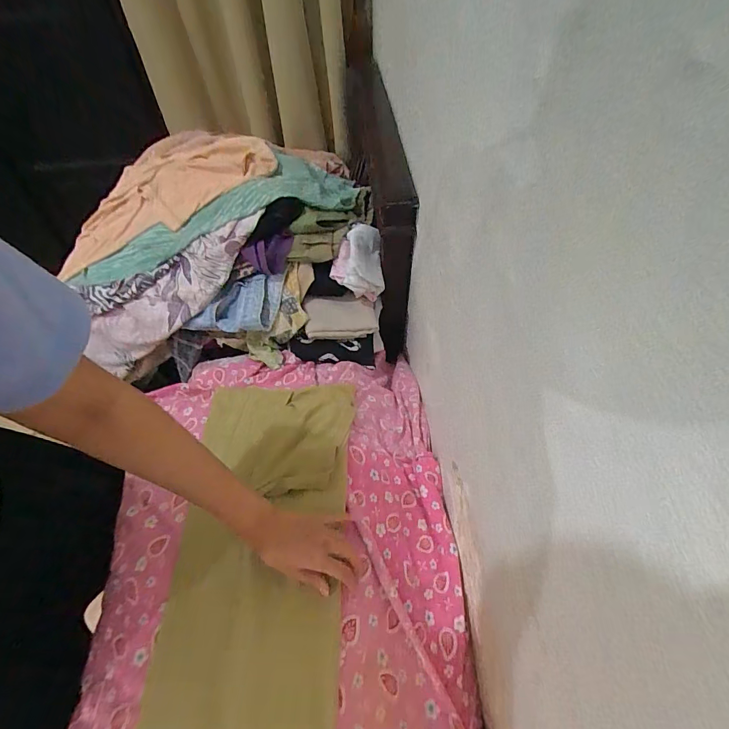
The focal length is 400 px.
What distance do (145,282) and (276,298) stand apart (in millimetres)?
253

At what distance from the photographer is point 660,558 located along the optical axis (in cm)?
16.7

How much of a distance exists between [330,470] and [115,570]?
312 mm

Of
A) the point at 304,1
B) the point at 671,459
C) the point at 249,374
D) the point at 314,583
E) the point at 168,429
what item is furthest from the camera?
the point at 304,1

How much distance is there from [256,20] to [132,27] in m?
0.368

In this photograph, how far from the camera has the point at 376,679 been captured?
44.6cm

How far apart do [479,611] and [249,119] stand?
4.808ft

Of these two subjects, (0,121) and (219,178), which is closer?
(219,178)

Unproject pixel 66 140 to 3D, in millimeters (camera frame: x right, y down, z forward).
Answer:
(-829, -622, 1118)

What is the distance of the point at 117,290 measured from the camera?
76.2cm

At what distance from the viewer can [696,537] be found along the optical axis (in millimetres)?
149

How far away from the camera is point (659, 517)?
16.7 centimetres

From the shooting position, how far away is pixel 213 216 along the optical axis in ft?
2.467

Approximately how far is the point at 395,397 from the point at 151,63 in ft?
4.059

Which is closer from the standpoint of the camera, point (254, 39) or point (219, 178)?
point (219, 178)

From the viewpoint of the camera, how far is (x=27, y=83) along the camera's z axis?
1023 millimetres

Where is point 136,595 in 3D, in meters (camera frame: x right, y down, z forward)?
(-0.284, 0.287, 0.501)

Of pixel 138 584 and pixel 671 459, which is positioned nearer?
pixel 671 459

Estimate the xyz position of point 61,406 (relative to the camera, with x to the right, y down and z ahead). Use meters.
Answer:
(-0.249, 0.035, 0.331)

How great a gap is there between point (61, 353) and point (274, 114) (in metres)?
1.281

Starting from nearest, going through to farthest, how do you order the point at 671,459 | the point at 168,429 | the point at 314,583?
the point at 671,459
the point at 168,429
the point at 314,583

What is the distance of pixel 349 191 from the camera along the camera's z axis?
0.930 meters

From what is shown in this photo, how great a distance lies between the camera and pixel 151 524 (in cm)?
55.8
